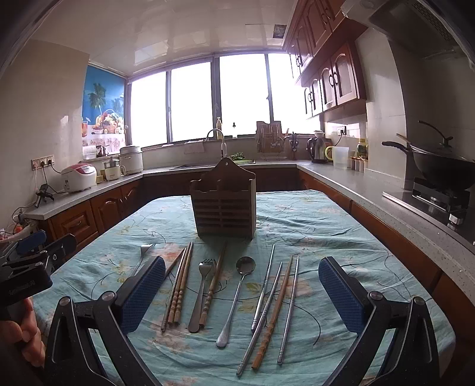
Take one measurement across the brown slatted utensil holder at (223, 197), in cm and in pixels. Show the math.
Physical span ≈ 18.9 cm
Edge pixels: (222, 158), (222, 235)
Span in pixels = 235 − 158 = 77 px
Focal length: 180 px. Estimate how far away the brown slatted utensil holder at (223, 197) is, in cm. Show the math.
Distance = focal length × physical span / span in pixels = 180 × 18.9 / 77 = 44.2 cm
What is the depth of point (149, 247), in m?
0.37
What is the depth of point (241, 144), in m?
1.92
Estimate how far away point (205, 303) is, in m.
0.23
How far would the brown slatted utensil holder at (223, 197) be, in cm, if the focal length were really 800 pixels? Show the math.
Distance = focal length × physical span / span in pixels = 800 × 18.9 / 77 = 196.4 cm
